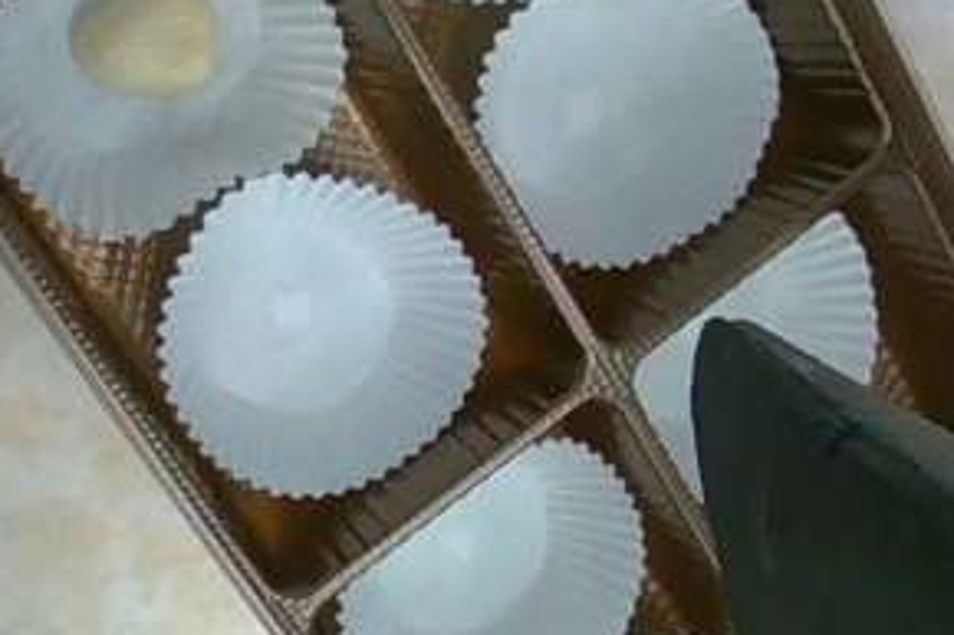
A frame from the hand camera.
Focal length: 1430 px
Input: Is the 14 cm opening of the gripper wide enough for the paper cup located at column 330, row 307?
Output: Yes
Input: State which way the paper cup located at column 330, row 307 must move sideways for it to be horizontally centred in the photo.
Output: Right
